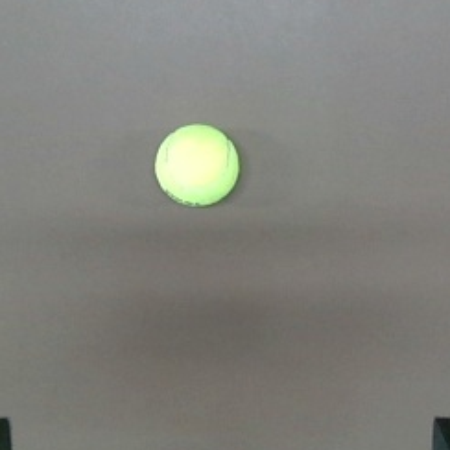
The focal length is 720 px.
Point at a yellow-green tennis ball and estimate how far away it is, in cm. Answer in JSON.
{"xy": [196, 168], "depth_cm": 56.0}
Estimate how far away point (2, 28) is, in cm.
59.1
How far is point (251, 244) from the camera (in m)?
0.618
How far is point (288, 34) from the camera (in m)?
0.594
